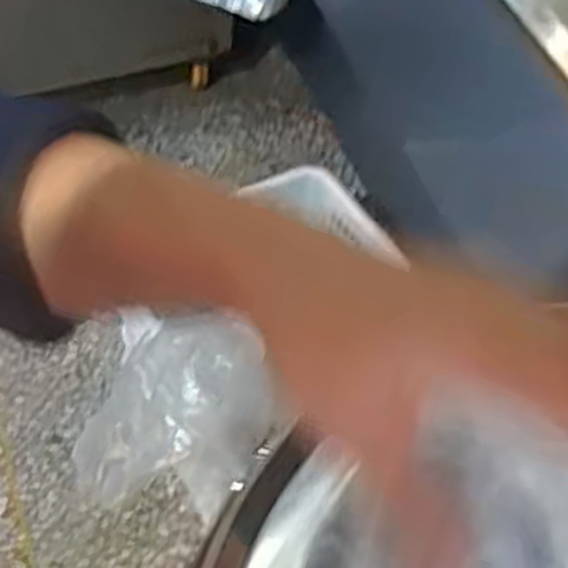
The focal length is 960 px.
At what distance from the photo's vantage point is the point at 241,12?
150.4 centimetres

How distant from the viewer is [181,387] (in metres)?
1.14

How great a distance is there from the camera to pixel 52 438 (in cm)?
151.7

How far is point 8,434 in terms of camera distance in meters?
1.52

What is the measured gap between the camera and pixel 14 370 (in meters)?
1.59

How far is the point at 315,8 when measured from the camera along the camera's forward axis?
154.7 centimetres

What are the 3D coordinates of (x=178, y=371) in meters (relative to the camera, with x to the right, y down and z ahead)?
(-0.127, 0.104, 1.153)

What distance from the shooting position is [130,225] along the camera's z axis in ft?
1.07

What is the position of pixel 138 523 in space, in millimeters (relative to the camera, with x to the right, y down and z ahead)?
(-217, 352, 1442)

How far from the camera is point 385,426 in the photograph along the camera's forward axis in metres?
0.28

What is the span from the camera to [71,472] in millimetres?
1479

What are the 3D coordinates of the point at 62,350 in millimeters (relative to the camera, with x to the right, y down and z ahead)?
(-376, 111, 1621)
